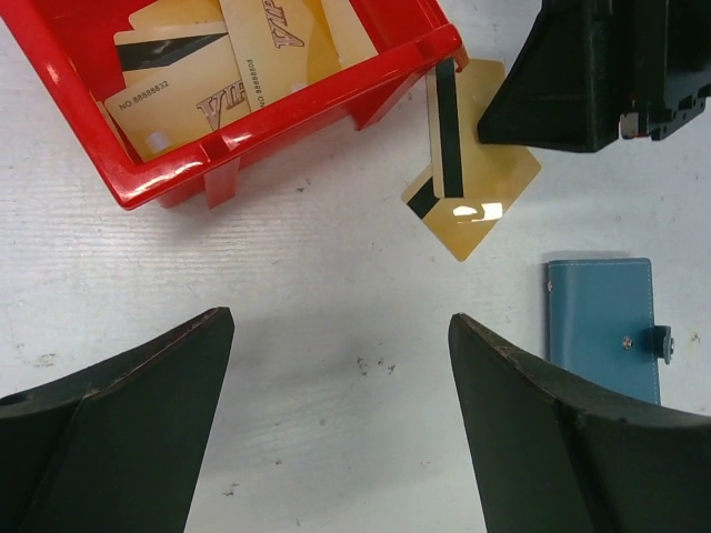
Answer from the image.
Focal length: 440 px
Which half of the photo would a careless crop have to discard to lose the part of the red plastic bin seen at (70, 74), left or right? left
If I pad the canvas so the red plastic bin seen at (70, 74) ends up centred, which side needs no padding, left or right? right
